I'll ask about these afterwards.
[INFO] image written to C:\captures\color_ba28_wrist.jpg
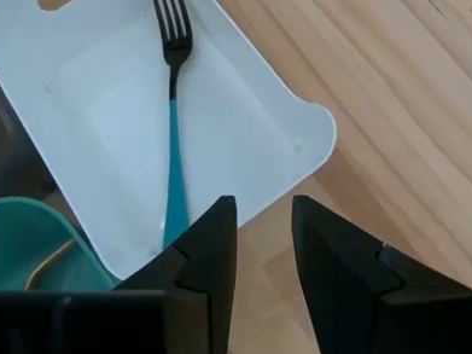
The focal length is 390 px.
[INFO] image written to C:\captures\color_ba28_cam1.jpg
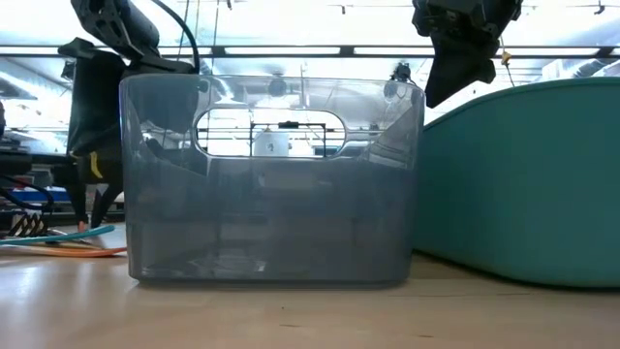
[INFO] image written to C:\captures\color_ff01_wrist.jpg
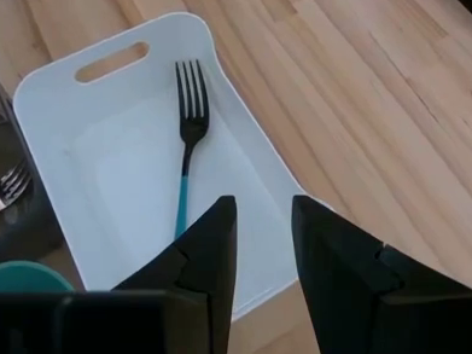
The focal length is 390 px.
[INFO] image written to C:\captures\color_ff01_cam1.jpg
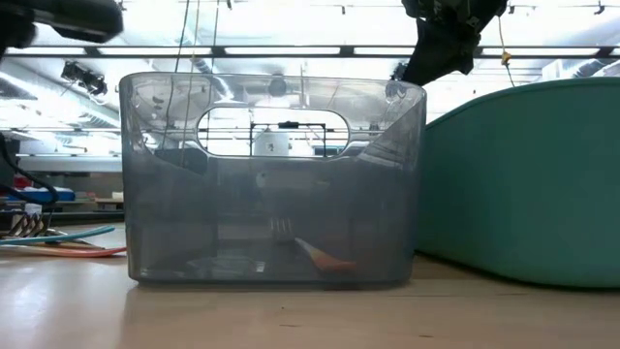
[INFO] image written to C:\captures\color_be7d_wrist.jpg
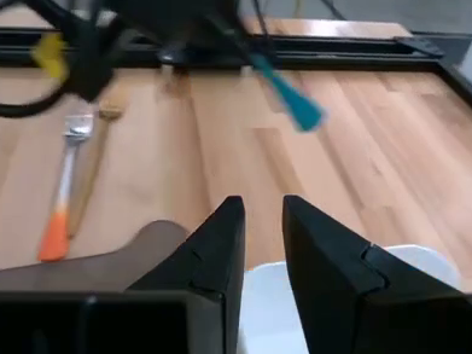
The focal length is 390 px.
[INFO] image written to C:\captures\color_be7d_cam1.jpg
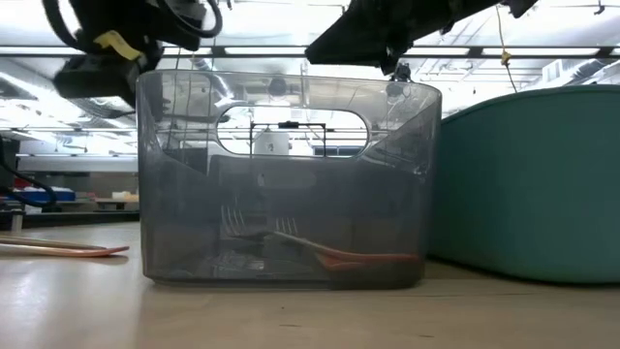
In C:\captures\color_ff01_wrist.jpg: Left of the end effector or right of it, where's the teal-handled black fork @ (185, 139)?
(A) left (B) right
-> A
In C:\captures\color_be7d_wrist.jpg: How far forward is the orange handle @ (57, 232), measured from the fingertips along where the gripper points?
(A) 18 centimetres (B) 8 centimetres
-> A
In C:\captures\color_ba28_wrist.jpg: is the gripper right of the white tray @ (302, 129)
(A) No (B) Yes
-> A
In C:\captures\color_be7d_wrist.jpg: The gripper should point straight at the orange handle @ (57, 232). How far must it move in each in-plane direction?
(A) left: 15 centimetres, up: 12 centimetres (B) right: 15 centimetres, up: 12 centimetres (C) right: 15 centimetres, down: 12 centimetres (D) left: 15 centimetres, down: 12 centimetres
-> D
